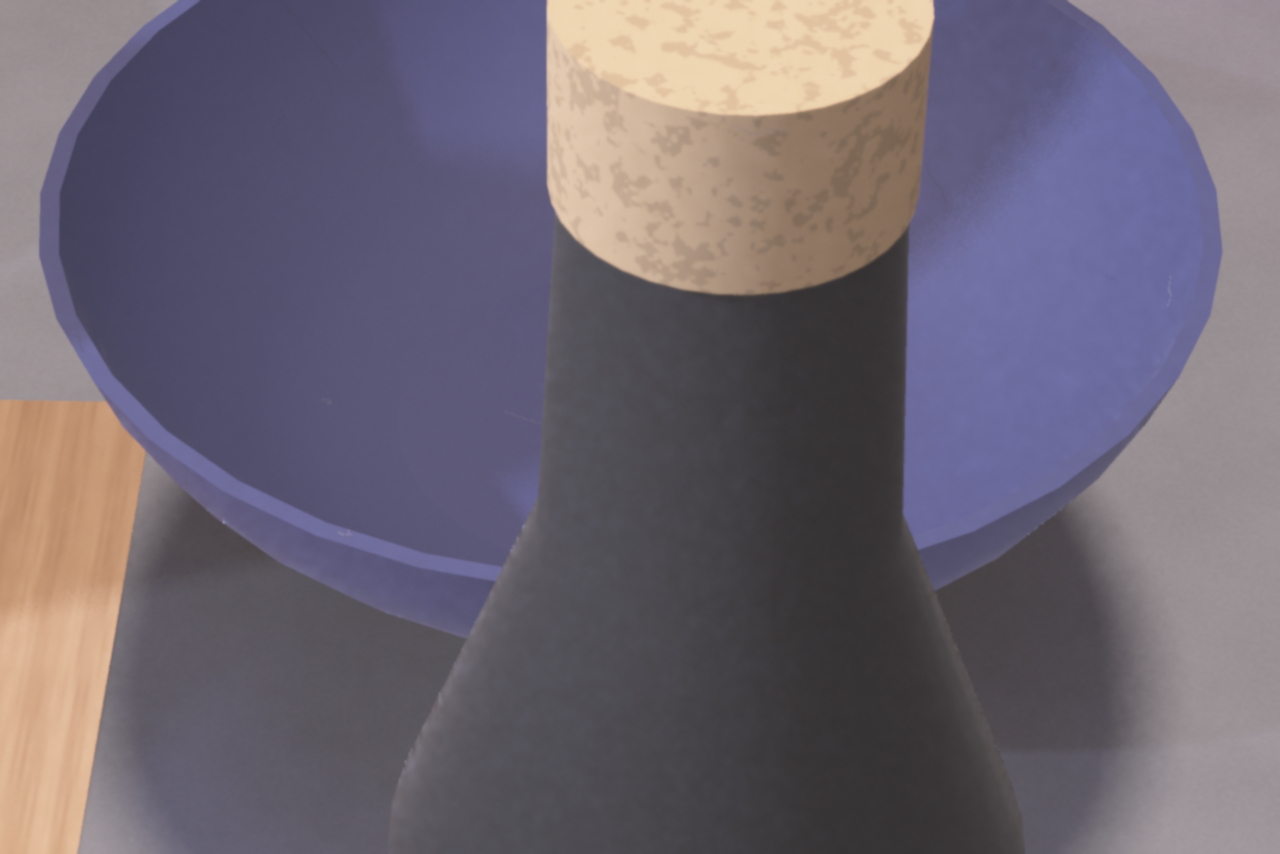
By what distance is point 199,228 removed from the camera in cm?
59.6

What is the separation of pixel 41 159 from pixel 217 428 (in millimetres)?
105

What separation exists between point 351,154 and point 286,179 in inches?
0.56

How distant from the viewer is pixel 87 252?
564 mm

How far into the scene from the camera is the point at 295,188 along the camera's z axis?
2.010 ft

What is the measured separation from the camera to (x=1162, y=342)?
1.811 ft

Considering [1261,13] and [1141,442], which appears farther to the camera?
[1261,13]

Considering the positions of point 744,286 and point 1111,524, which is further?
point 1111,524

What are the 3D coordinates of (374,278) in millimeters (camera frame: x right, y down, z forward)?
(-45, -25, 614)

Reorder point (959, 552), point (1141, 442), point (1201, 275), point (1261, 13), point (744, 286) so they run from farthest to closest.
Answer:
1. point (1261, 13)
2. point (1141, 442)
3. point (1201, 275)
4. point (959, 552)
5. point (744, 286)

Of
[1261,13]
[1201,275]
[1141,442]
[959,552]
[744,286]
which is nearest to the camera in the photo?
[744,286]

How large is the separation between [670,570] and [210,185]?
1.035 ft

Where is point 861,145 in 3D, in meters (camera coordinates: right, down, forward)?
(0.017, -0.021, 0.274)

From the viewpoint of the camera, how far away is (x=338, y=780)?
0.54 meters

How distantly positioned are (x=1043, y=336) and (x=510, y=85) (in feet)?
0.36

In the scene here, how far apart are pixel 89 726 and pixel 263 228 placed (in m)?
0.10

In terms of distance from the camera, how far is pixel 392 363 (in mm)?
602

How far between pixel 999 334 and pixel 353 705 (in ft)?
0.42

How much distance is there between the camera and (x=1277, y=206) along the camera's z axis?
64.6 centimetres

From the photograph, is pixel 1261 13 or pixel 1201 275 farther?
pixel 1261 13

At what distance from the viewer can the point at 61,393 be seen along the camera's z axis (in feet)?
1.97

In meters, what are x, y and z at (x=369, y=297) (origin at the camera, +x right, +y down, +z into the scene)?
(-0.046, -0.022, 0.611)

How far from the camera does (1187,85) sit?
0.68m
